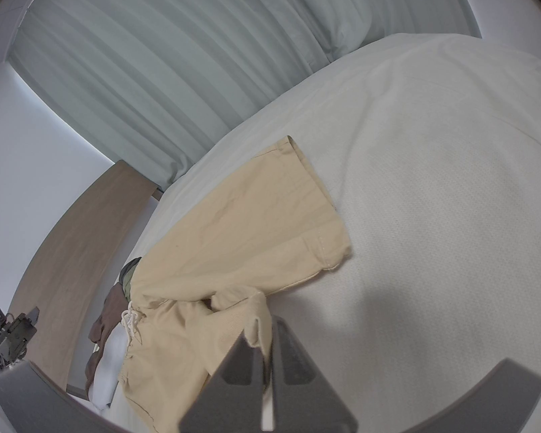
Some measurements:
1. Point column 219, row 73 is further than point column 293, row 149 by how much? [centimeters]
55
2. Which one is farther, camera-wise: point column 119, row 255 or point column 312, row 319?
point column 119, row 255
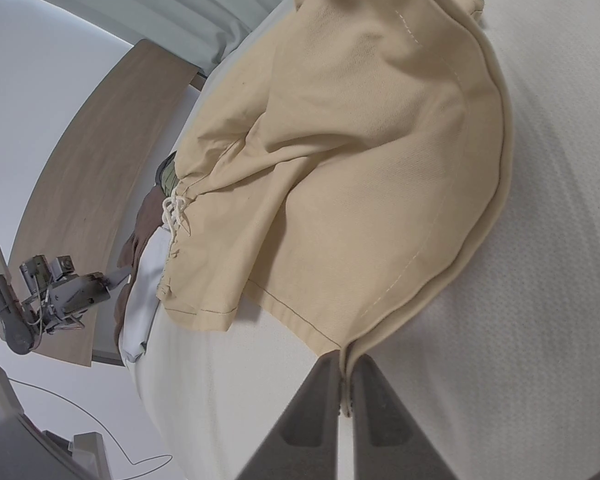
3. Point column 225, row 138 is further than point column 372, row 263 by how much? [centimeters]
13
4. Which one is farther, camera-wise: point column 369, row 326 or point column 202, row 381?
point column 202, row 381
